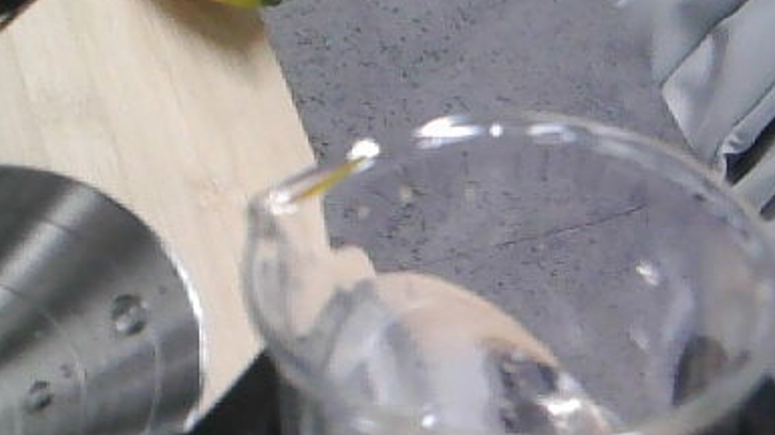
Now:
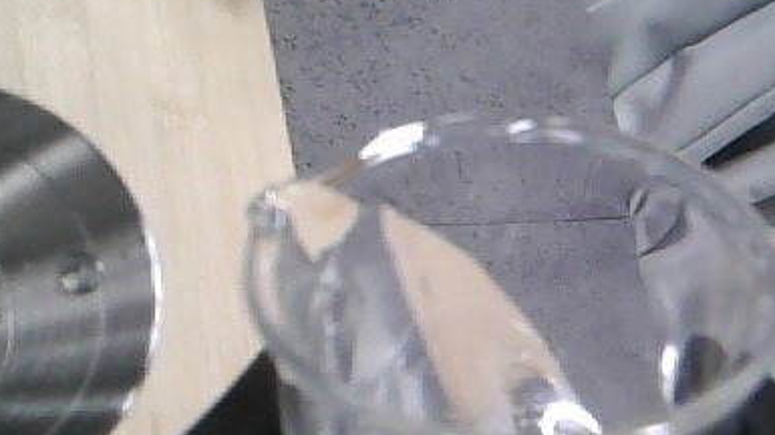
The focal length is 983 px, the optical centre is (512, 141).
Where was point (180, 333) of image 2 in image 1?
hidden
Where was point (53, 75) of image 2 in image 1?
[85, 178]
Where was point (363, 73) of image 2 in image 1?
[396, 114]
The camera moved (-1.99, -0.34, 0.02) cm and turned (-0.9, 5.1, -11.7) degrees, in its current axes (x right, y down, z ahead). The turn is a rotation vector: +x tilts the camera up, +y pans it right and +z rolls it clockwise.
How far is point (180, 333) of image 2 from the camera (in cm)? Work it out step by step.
Same point in image 1: hidden, so can't triangulate
Depth ≈ 27.7 cm
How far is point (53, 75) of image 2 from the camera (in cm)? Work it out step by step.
Same point in image 1: (85, 178)
Lens distortion: small
Without the rotation = (85, 178) rotated by (0.9, -5.1, 11.7) degrees = (-20, 64)
Disparity in x = -20 - 53 = -73 px
Pixels from centre = -20 - 512 = -532 px
Depth = (focal length · move right - pixels from centre · move ahead) / disparity = (983 · (-1.99) - (-532) · 0.02) / (-73) = (-1956.17 - (-10.64)) / (-73) = -1945.53 / (-73) = 26.7 cm
